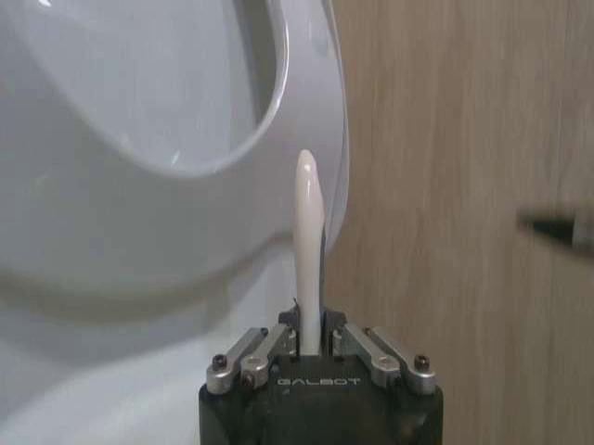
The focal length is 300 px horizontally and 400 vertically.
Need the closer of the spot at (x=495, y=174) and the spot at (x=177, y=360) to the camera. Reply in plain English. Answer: The spot at (x=177, y=360) is closer to the camera.
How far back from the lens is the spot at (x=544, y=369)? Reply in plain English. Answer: Roughly 44.1 cm from the viewpoint.
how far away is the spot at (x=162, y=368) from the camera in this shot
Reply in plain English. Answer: Close to 24.3 cm.
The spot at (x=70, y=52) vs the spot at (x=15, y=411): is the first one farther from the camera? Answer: Yes.
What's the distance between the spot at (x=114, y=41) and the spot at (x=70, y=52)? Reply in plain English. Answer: Looks like 3.2 cm.
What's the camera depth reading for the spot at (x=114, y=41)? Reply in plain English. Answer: 23.2 cm.
